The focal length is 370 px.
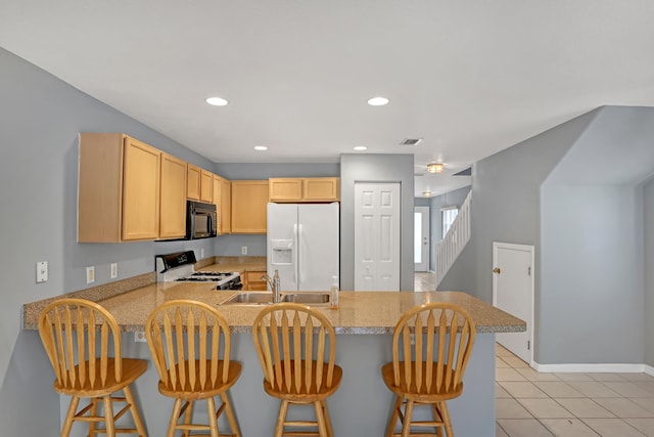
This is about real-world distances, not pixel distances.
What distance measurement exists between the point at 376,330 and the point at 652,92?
2.56 metres

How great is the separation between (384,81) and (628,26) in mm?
1186

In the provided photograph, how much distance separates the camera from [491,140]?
3.93 metres

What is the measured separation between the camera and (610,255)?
12.0ft

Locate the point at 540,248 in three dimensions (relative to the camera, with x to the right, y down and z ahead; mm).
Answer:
(2109, 293, 3664)

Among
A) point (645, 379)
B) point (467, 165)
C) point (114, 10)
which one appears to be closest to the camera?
point (114, 10)

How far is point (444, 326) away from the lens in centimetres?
189

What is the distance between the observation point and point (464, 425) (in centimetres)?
233

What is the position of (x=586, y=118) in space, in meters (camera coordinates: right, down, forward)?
(2.12, -0.82, 3.03)

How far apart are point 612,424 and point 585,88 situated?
7.99 feet

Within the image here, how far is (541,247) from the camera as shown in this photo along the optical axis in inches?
144

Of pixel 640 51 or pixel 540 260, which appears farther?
pixel 540 260

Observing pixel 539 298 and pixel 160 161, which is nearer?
pixel 160 161

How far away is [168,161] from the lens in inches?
120

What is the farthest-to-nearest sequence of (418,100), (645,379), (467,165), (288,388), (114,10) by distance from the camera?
(467,165), (645,379), (418,100), (288,388), (114,10)

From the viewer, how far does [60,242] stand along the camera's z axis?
7.54ft

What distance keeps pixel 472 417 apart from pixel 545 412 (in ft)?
3.32

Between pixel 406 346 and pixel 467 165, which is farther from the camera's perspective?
pixel 467 165

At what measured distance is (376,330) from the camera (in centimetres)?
200

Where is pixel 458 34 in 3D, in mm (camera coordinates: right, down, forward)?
(621, -870, 1750)

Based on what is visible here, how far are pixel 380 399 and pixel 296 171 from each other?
3481mm

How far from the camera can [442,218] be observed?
33.6ft

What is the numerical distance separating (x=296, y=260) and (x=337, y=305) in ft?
6.98
